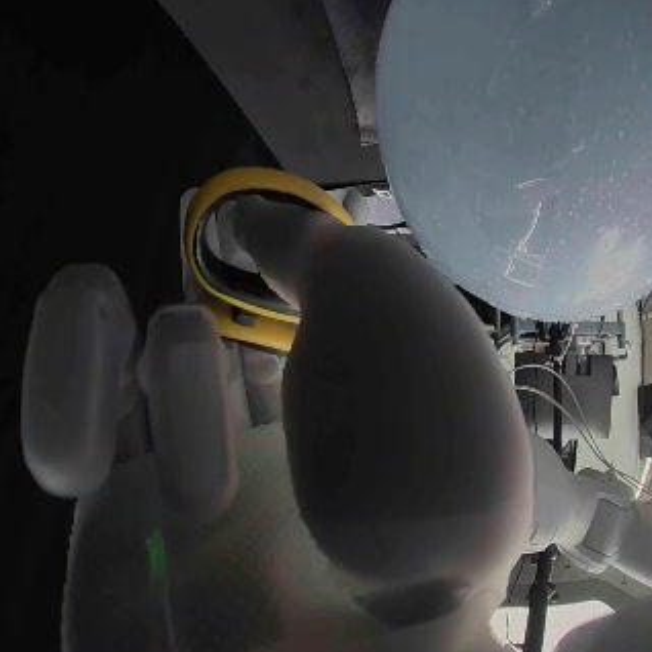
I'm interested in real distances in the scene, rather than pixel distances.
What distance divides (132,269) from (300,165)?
1.189 feet

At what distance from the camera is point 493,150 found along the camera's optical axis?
7.5cm

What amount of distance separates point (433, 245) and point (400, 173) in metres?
0.032

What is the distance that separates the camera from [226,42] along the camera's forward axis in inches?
6.78

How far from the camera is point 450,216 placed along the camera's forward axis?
105 mm

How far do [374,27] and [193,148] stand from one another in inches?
20.92

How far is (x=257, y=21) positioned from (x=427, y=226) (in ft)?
0.617

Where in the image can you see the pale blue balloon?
(544, 107)

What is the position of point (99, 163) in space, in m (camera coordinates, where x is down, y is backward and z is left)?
(-0.216, -0.335, 0.386)

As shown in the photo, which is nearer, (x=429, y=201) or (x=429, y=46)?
(x=429, y=46)

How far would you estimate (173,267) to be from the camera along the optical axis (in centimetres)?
53.1

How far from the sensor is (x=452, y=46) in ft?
0.229

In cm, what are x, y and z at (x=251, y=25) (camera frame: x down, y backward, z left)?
(-19.1, -16.1, 5.7)

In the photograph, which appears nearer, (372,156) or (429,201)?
(429,201)

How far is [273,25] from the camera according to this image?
16.3 centimetres

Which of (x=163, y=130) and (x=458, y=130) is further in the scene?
(x=163, y=130)

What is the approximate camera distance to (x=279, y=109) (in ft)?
0.801

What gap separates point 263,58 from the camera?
190 millimetres
